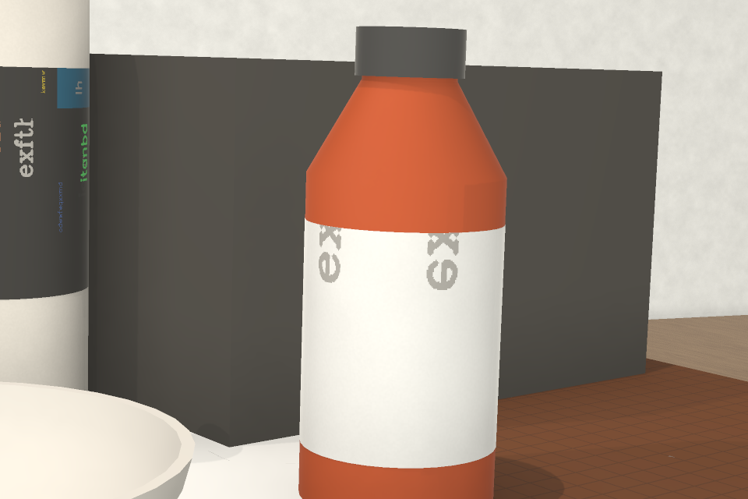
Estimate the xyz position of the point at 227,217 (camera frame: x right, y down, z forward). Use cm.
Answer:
(-4.5, -1.0, 43.3)

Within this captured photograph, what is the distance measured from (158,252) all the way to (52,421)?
115 mm

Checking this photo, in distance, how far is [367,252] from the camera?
365 millimetres

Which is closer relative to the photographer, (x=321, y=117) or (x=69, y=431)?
(x=69, y=431)

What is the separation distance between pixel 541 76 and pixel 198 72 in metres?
0.134

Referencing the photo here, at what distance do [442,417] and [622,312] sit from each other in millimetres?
201

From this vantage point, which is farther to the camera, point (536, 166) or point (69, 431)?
point (536, 166)

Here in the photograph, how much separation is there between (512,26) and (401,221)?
4119mm

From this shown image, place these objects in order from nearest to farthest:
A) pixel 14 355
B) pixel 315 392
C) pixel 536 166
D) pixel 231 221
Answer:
pixel 315 392
pixel 231 221
pixel 14 355
pixel 536 166

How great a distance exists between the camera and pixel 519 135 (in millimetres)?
506

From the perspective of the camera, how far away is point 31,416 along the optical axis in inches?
14.25

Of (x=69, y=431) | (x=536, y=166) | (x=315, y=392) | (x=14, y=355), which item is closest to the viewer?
(x=69, y=431)

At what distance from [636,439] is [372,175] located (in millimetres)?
158

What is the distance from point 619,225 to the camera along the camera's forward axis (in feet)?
1.795

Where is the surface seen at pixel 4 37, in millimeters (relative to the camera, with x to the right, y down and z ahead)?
(-117, -67, 449)

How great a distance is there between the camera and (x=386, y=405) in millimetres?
368

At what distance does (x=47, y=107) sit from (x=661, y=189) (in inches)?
171.88

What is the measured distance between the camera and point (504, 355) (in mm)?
515

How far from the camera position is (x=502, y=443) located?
1.498ft

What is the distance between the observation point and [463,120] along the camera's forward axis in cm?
37.4

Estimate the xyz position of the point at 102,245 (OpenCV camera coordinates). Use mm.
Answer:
(-95, -1, 495)

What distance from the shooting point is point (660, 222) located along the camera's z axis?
4706 millimetres
